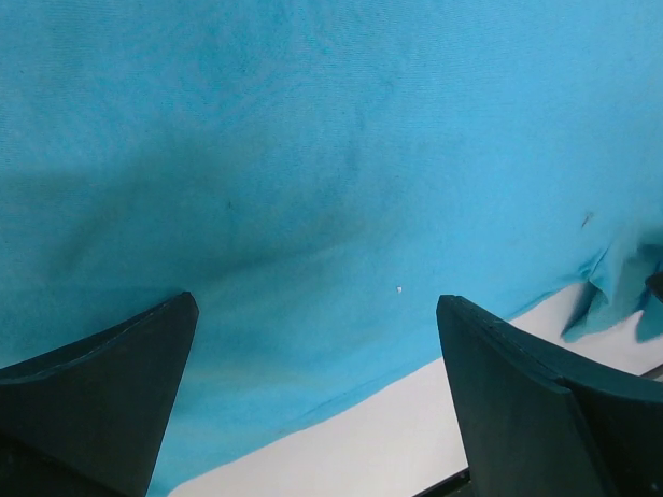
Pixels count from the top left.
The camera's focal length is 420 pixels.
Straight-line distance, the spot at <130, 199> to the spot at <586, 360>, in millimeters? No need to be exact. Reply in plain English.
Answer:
Roughly 127 millimeters.
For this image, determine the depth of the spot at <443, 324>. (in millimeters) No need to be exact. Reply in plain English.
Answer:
It's 142 millimeters away.
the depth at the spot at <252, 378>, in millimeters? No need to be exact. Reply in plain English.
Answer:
I'd estimate 180 millimeters.
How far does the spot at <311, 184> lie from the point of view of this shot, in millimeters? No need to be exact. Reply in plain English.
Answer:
Approximately 155 millimeters.
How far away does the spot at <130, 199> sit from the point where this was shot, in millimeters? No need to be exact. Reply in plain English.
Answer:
The camera is 127 millimeters from the spot at <130, 199>.
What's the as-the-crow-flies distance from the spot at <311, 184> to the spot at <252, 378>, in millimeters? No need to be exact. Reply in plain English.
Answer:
Around 87 millimeters, point to point.
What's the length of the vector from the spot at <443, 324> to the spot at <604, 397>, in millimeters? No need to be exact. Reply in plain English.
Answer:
Just about 82 millimeters.
